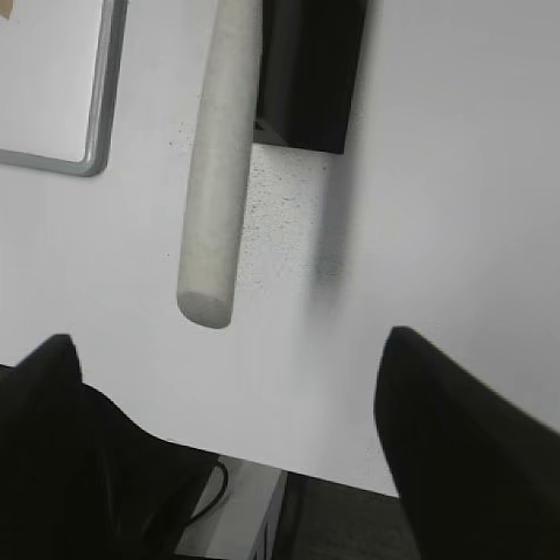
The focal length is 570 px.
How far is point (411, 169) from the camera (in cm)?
31.1
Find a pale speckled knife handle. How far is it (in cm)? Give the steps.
Location: (219, 166)
Edge pixels: (192, 158), (249, 165)
Apparent size = sqrt((249 - 192)^2 + (165 - 158)^2) = 57 px
Physical size: about 1.9 cm
Depth = focal length * physical size / apparent size = 570 * 1.9 / 57 = 19.0 cm
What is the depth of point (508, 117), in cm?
30.0
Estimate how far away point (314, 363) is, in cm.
33.2
